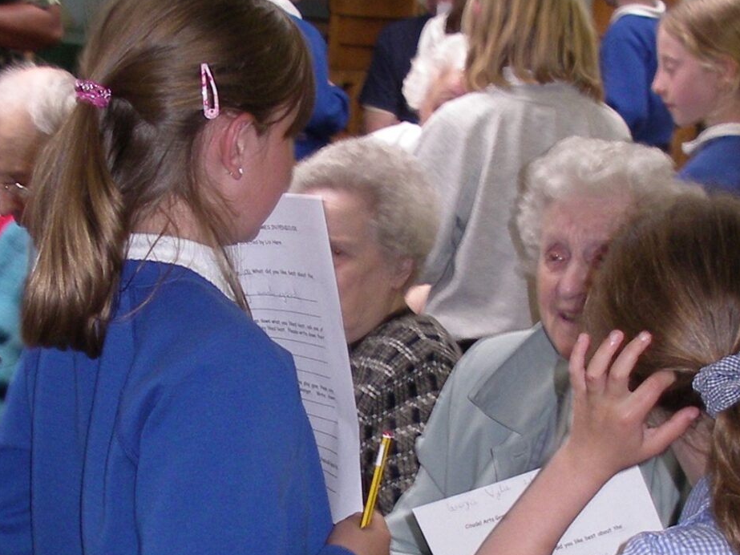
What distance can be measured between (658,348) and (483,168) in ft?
5.92

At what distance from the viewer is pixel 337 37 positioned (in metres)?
6.41

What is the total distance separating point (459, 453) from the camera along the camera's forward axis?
1.91m

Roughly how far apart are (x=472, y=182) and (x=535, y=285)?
2.89ft

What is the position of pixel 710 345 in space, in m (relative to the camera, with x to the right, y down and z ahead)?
(0.30, 0.06, 1.22)

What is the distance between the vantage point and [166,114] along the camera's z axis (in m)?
1.16

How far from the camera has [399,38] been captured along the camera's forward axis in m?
4.71

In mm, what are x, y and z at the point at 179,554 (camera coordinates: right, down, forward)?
(-147, 214, 1046)

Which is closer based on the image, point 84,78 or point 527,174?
point 84,78

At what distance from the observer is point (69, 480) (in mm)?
1218

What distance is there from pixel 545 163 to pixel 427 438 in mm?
452

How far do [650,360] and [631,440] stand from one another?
7 cm

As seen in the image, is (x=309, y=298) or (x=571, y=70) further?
(x=571, y=70)

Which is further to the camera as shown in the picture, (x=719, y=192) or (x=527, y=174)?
(x=527, y=174)

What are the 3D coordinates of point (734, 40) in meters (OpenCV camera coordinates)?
(0.78, -0.51, 2.99)

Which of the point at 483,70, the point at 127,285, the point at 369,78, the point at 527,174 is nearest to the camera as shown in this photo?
the point at 127,285

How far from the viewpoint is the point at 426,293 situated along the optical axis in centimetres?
307

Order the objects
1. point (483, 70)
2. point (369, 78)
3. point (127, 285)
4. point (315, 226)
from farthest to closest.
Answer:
1. point (369, 78)
2. point (483, 70)
3. point (315, 226)
4. point (127, 285)

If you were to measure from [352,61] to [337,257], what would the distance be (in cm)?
425

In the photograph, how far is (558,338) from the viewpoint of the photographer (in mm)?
1916

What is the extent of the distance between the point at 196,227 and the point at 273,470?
23 centimetres

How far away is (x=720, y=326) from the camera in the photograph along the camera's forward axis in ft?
4.00

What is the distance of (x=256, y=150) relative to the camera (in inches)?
47.5
